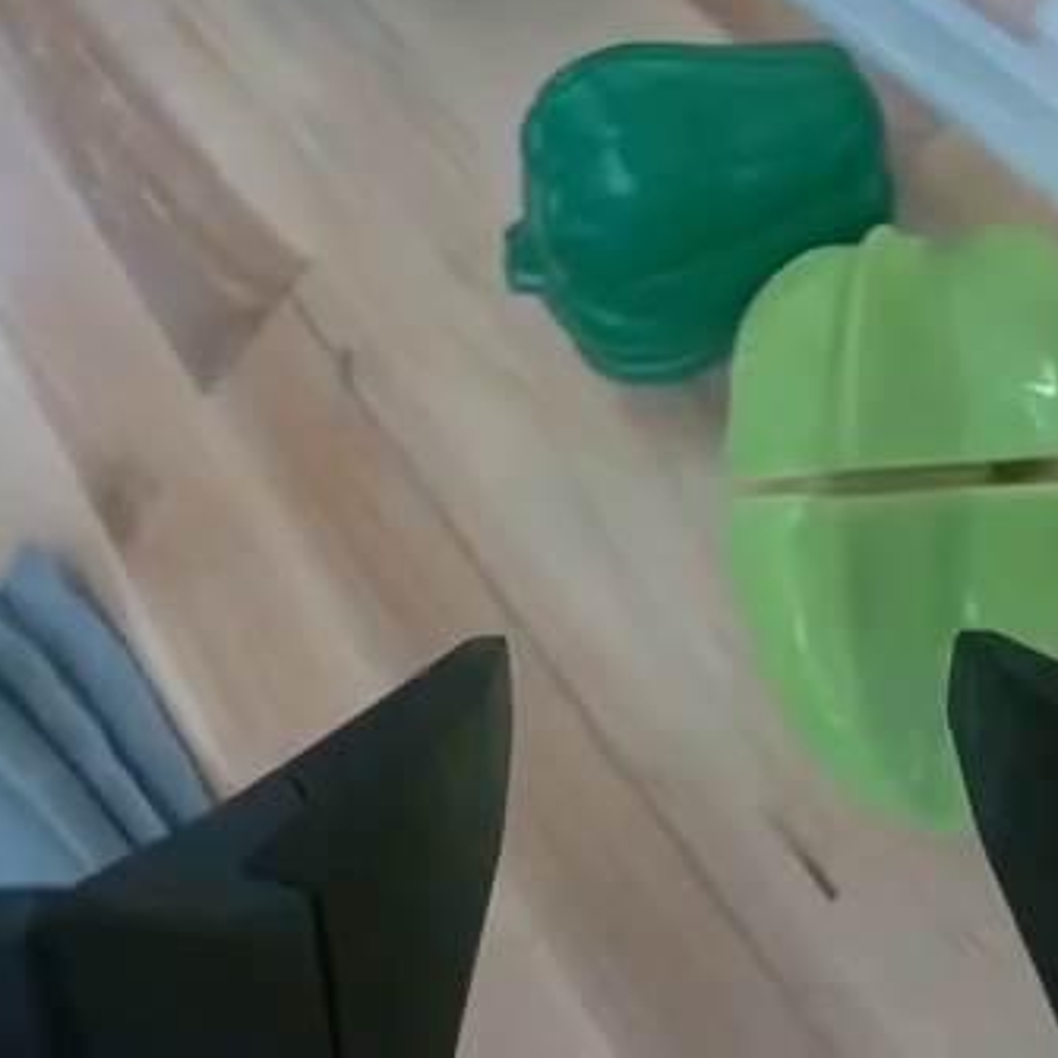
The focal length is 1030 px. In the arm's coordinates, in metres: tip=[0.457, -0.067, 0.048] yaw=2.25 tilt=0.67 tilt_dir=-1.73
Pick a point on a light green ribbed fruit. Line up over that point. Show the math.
Light green ribbed fruit: at (917, 506)
Spot straight below the gripper: (809, 659)
Gap right in the picture ≈ 0.014 m
Gap up in the picture ≈ 0.020 m
Picture right, in the arm's axes = (cos(yaw), sin(yaw)) = (cos(2.25), sin(2.25)) = (-0.628, 0.778)
Picture up, in the arm's axes = (-sin(yaw), cos(yaw)) = (-0.778, -0.628)
Move = gap right * picture right + gap up * picture up = 0.014 * (-0.628, 0.778) + 0.020 * (-0.778, -0.628) = (-0.024, -0.002) m
Target = tip + move = (0.457, -0.067) + (-0.024, -0.002) = (0.433, -0.069) m
Length of the move = sqrt((-0.024)^2 + (-0.002)^2) = 0.024 m
Lined up before the move (within 0.02 m)? 0.024 >= 0.02, so no
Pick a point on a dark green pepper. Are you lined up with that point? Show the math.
Dark green pepper: at (696, 203)
Spot straight below the gripper: (809, 659)
Gap right in the picture ≈ -0.014 m
Gap up in the picture ≈ 0.061 m
Picture right, in the arm's axes = (cos(yaw), sin(yaw)) = (cos(2.25), sin(2.25)) = (-0.628, 0.778)
Picture up, in the arm's axes = (-sin(yaw), cos(yaw)) = (-0.778, -0.628)
Move = gap right * picture right + gap up * picture up = -0.014 * (-0.628, 0.778) + 0.061 * (-0.778, -0.628) = (-0.039, -0.049) m
Target = tip + move = (0.457, -0.067) + (-0.039, -0.049) = (0.418, -0.116) m
Length of the move = sqrt((-0.039)^2 + (-0.049)^2) = 0.063 m
Lined up (within 0.02 m)? 0.063 >= 0.02, so no
